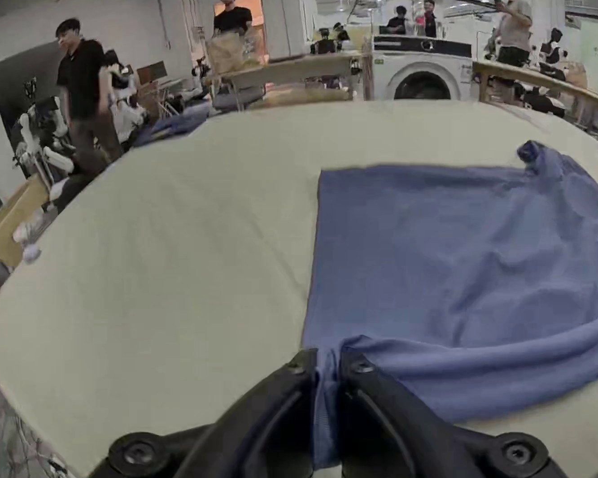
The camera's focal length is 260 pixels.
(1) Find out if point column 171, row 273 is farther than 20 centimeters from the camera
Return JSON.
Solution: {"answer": true}
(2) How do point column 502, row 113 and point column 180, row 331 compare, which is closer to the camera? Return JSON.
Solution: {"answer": "point column 180, row 331"}
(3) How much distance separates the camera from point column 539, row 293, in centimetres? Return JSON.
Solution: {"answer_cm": 15.8}
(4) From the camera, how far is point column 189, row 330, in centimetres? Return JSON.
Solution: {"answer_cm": 24.0}
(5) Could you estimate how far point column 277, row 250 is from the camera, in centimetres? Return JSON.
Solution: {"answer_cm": 30.8}
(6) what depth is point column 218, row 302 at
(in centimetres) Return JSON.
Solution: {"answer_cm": 26.1}
